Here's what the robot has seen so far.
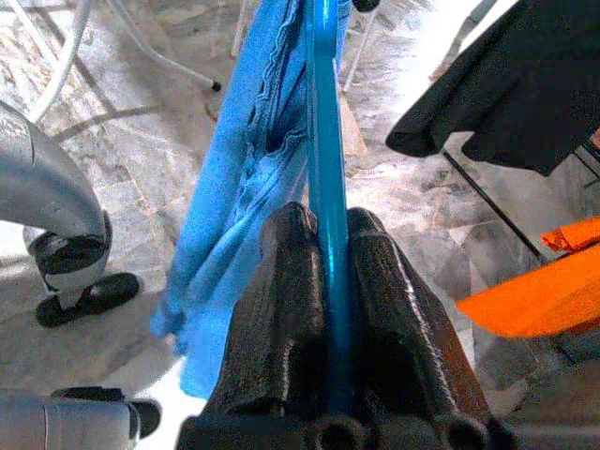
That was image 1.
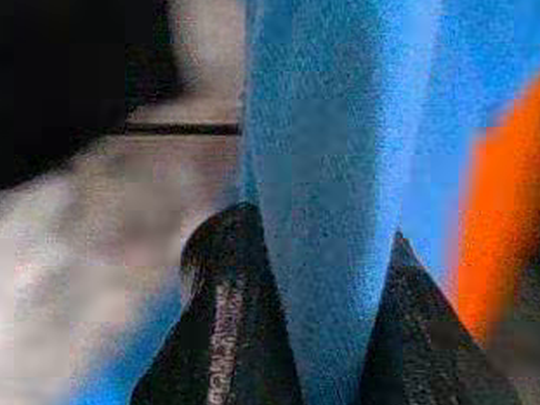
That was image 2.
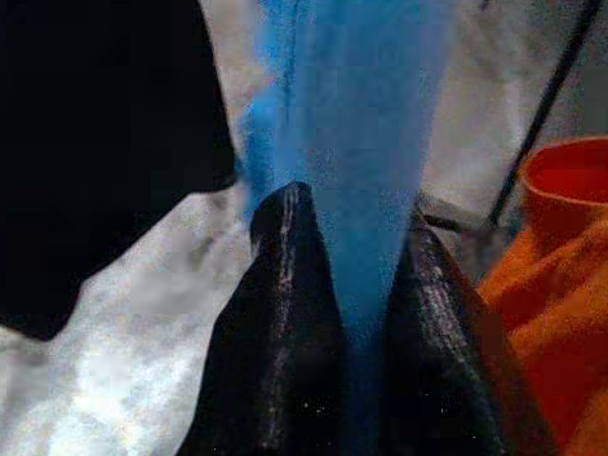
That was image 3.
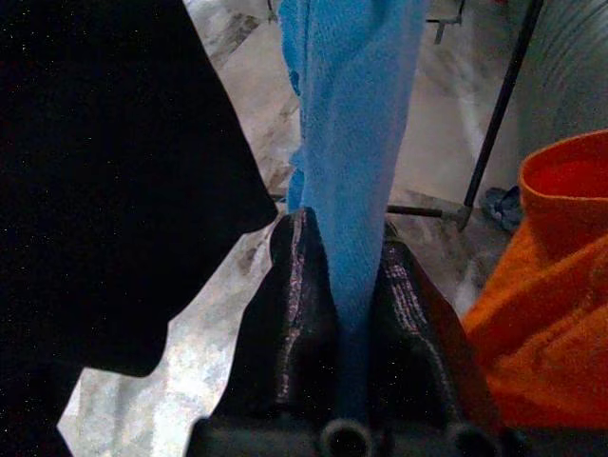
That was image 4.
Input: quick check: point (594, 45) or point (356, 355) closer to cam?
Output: Point (356, 355)
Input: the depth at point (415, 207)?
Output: Approx. 0.821 m
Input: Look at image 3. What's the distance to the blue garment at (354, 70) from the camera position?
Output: Approx. 0.059 m
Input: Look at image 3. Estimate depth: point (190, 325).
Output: Approx. 0.807 m
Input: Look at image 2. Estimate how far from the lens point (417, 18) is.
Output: Approx. 0.065 m
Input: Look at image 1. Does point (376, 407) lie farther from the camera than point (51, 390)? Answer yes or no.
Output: No
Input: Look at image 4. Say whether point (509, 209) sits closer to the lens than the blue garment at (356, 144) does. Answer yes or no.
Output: No
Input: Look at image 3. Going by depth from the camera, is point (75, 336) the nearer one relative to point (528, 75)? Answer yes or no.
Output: Yes
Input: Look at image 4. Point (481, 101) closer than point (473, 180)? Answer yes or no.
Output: No
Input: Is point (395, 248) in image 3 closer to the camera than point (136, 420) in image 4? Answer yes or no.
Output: Yes
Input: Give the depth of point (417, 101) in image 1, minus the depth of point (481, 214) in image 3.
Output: -0.159 m
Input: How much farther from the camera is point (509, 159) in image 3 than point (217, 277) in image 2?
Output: 0.857 m
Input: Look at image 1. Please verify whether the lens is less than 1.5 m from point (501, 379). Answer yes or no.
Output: Yes
